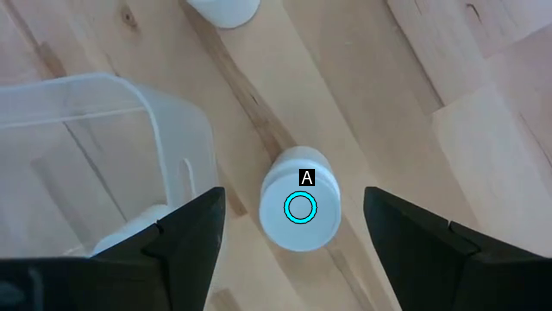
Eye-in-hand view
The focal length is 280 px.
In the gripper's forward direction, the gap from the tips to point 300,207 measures 1.9 centimeters.
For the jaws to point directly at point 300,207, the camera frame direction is down.
